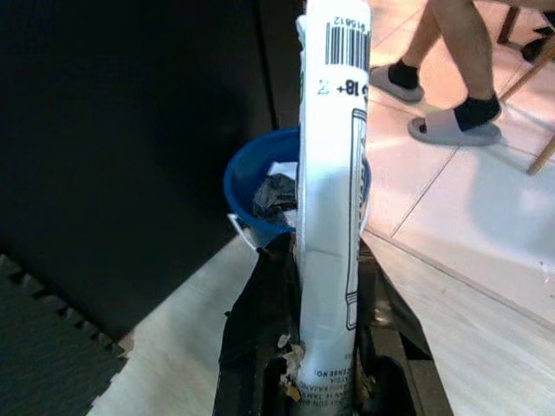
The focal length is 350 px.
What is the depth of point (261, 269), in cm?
7.6
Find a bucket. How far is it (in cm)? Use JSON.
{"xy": [236, 184], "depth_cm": 74.6}
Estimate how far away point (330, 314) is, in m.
0.067
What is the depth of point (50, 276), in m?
0.577
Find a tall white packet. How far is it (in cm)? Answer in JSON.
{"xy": [336, 26], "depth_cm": 6.6}
